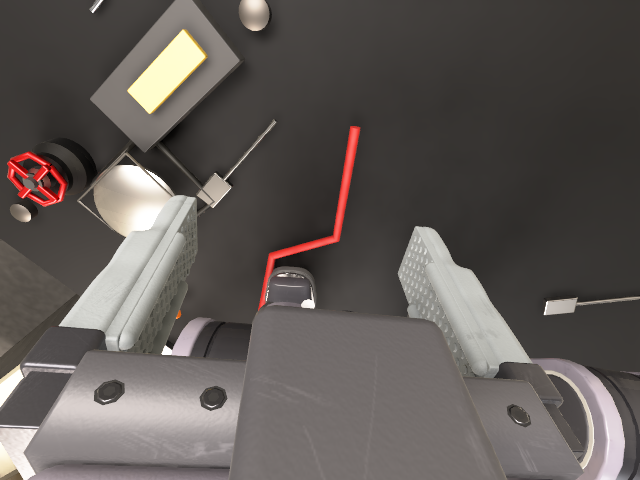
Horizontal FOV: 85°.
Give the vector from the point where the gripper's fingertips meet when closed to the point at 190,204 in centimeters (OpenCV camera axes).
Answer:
(-4.5, -1.3, -2.0)

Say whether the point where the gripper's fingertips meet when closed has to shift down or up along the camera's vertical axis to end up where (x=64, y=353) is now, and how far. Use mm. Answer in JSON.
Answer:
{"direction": "down", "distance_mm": 25}

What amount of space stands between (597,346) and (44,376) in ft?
3.15

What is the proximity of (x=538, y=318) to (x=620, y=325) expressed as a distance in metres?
0.17

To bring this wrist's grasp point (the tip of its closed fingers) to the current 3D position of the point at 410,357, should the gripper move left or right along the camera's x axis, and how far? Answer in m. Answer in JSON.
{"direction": "right", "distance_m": 0.020}

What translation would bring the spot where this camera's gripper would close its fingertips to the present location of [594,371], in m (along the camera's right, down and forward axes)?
(0.251, 0.118, 0.153)

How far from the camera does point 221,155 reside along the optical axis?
22.51 inches

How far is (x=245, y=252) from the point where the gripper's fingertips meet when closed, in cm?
52.8

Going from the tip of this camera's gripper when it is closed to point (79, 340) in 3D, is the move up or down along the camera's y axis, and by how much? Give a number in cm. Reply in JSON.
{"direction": "down", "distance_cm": 2.3}

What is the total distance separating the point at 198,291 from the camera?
72.3 cm

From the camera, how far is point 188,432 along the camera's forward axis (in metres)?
0.06

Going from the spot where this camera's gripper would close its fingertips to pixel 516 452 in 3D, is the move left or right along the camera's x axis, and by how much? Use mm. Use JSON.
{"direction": "right", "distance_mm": 43}

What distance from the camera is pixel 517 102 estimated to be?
0.51 meters

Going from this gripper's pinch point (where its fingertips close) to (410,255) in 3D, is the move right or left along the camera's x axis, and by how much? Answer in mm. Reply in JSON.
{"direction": "right", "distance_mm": 47}

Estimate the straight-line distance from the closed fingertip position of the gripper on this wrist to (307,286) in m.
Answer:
0.50

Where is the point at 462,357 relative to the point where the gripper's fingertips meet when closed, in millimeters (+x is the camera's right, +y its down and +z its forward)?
(50, 37, -51)

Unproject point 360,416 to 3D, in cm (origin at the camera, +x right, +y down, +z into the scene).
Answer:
(0.5, 2.1, 4.2)

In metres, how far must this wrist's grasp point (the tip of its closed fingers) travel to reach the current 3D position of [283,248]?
0.51

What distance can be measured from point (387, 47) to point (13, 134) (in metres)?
0.61

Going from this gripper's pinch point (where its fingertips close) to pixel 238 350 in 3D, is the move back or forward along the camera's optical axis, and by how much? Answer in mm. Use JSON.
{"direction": "forward", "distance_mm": 123}
